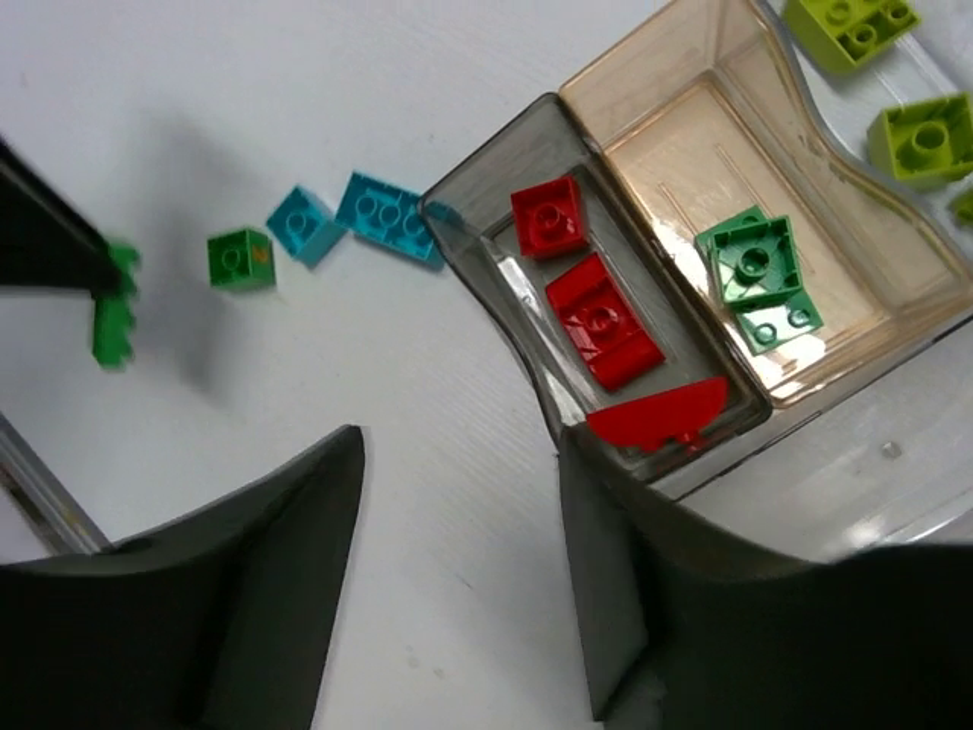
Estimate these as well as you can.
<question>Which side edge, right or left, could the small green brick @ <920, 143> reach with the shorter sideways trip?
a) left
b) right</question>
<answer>b) right</answer>
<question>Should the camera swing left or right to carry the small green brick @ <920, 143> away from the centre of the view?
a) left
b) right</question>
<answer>a) left</answer>
